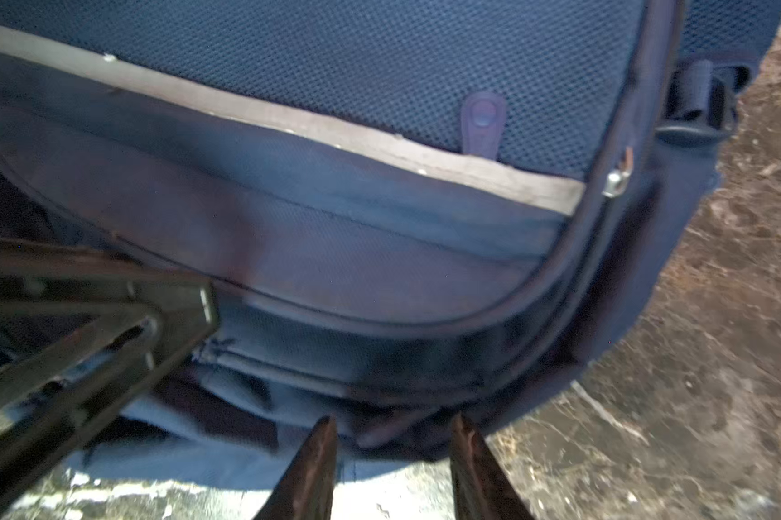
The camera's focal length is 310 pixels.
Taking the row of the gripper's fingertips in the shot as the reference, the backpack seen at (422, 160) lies above it.
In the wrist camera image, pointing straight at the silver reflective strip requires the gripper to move up.
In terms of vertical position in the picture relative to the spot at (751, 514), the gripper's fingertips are further up.
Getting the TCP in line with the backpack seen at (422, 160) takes 9 mm to the right and 70 mm up.
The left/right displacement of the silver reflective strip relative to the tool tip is 47 mm to the right.
